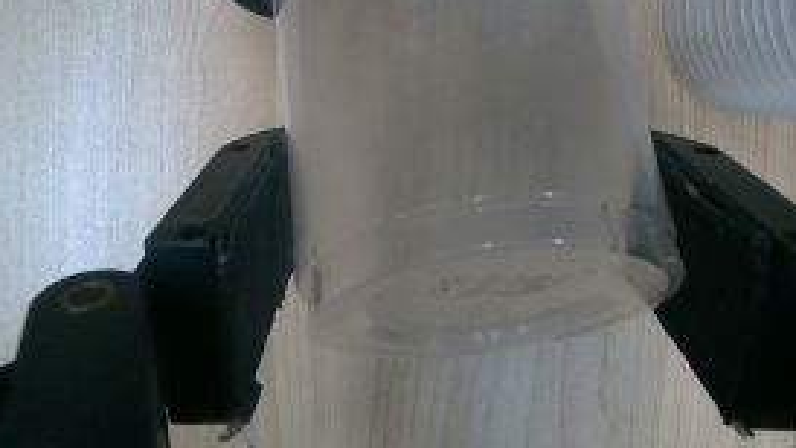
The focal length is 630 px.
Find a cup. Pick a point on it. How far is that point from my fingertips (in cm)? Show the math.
Where the fingertips would meet: pixel (449, 184), depth ~ 11.2 cm
Cup: pixel (483, 234), depth ~ 6.8 cm
Forward = object depth - fingertip depth = 6.8 - 11.2 = -4.4 cm
Right of the fingertips ~ 0.0 cm
Down from the fingertips ~ 0.3 cm
Total distance = sqrt(forward**2 + right**2 + down**2) = sqrt((-4.4)**2 + 0.0**2 + 0.3**2) = 4.4 cm
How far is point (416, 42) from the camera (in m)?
0.077
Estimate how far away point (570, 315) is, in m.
0.088
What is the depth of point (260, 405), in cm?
20.3
